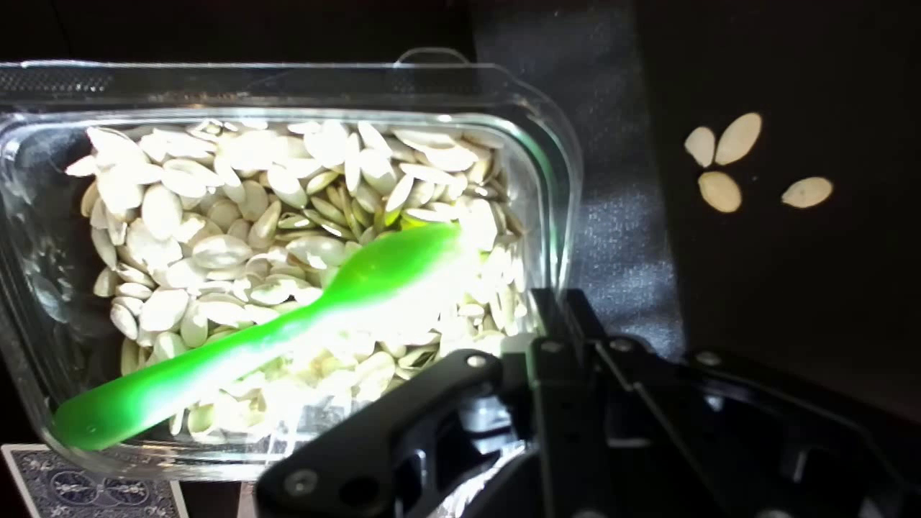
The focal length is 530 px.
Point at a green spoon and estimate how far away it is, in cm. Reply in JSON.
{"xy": [404, 275], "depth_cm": 16.4}
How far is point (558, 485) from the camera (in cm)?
7.5
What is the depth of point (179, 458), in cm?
19.9
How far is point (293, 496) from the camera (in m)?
0.082
